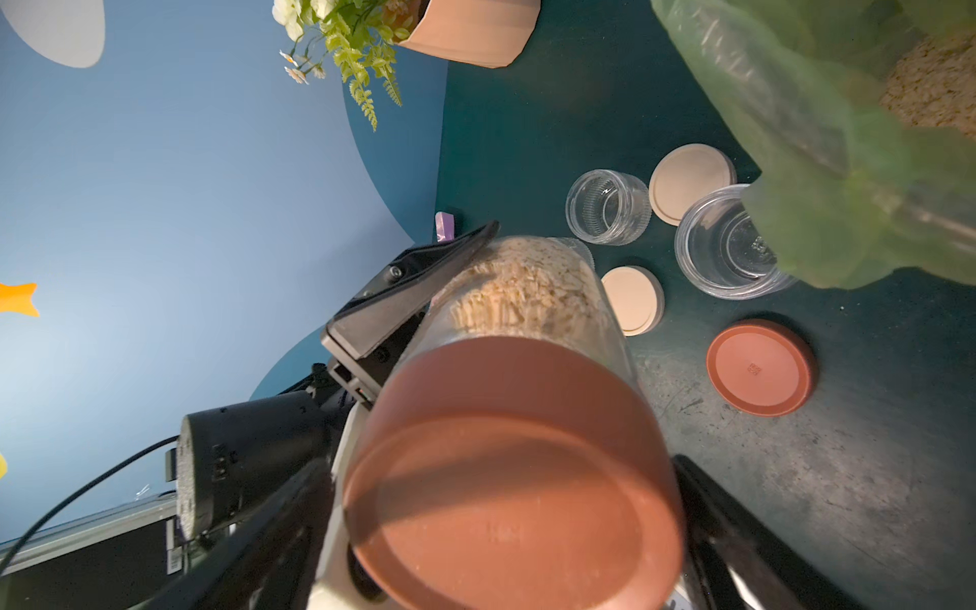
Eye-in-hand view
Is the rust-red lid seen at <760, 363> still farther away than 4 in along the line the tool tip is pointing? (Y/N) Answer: Y
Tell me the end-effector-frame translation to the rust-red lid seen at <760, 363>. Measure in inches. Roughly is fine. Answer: 10 to the right, 5 down, 8 forward
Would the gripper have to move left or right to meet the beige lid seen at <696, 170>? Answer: right
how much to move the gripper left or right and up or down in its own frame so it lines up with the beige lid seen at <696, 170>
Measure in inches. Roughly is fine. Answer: 8 to the right, 1 up
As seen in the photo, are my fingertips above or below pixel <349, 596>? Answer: above
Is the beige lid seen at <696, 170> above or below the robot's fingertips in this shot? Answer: above
